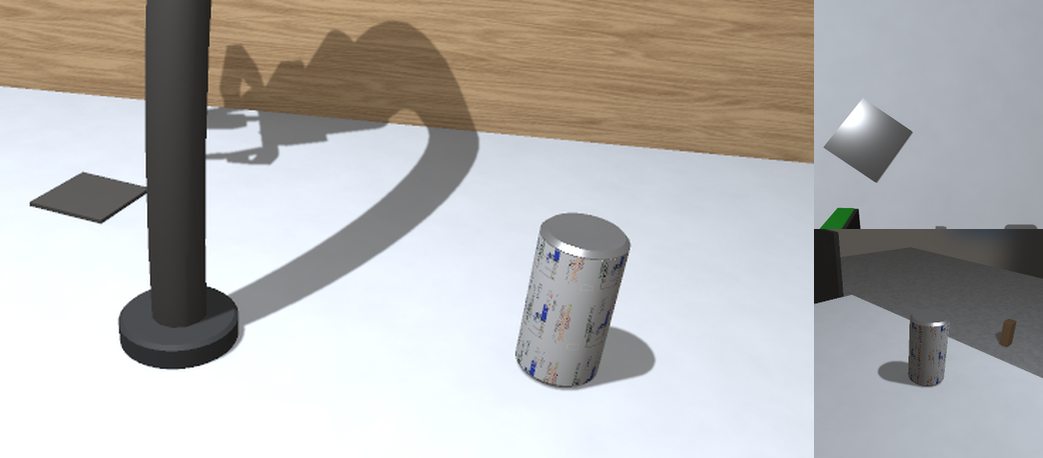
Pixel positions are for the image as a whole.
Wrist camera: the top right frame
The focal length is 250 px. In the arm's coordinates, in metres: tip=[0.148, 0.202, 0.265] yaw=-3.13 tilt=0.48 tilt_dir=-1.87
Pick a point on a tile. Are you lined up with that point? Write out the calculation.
Tile: at (868, 140)
Where the gripper would land: (934, 188)
Gap right in the picture ~ -0.091 m
Gap up in the picture ~ 0.062 m
Picture right, in the arm's axes = (cos(yaw), sin(yaw)) = (cos(-3.13), sin(-3.13)) = (-1.000, -0.012)
Picture up, in the arm's axes = (-sin(yaw), cos(yaw)) = (0.012, -1.000)
Move = gap right * picture right + gap up * picture up = -0.091 * (-1.000, -0.012) + 0.062 * (0.012, -1.000) = (0.092, -0.061) m
Goal = tip + move = (0.148, 0.202) + (0.092, -0.061) = (0.240, 0.141) m
Length of the move = sqrt(0.092**2 + (-0.061)**2) = 0.110 m
Lined up (within 0.02 m)? 0.110 >= 0.02, so no
